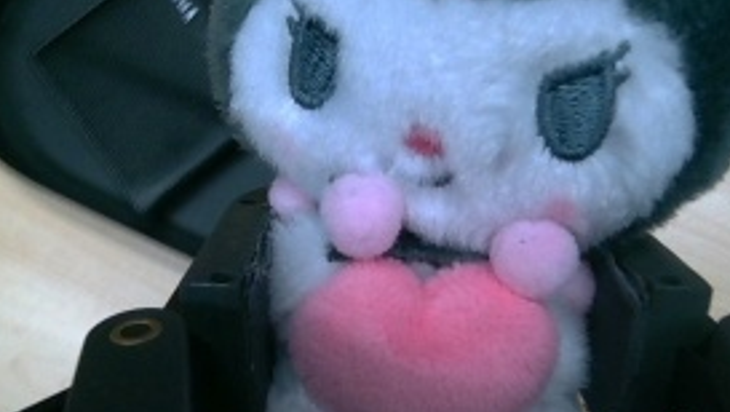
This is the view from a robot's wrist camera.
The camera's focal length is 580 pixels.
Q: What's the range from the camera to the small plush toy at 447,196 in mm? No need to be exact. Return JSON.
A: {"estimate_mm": 68}
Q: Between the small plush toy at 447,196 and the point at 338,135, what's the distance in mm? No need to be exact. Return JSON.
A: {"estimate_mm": 15}
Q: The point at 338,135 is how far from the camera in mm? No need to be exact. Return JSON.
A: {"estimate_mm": 66}
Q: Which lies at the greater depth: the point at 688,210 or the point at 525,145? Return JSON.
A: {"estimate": "point at 688,210"}
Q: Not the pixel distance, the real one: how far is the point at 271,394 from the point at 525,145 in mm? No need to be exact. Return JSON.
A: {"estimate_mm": 48}
